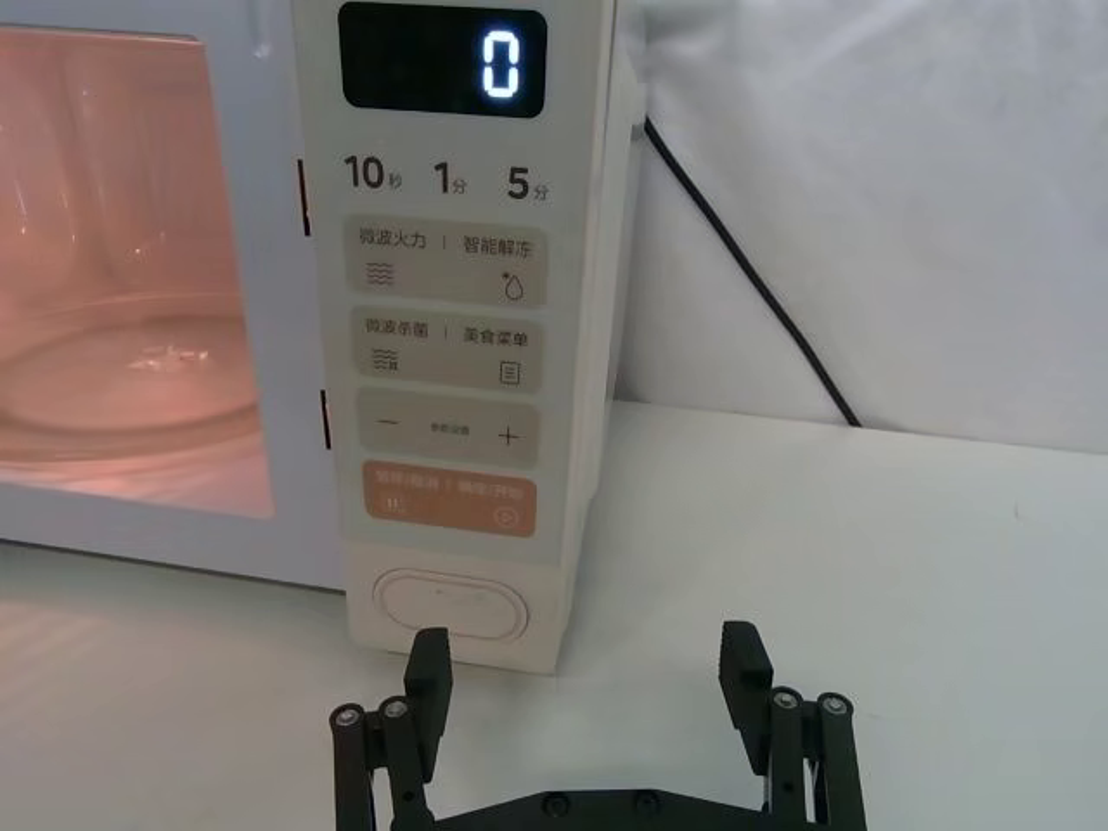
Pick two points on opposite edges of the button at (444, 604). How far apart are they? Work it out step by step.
Actual size: about 5.5 cm
Endpoints: (375, 594), (526, 616)
Apparent size = sqrt((526 - 375)^2 + (616 - 594)^2) = 153 px
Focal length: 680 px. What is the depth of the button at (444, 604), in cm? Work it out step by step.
Distance = focal length * actual size / apparent size = 680 * 5.5 / 153 = 24.4 cm
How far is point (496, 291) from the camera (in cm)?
18.9
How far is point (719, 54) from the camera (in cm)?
39.7
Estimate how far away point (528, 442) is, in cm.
20.8
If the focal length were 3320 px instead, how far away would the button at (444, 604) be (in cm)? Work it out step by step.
Distance = focal length * actual size / apparent size = 3320 * 5.5 / 153 = 119.3 cm
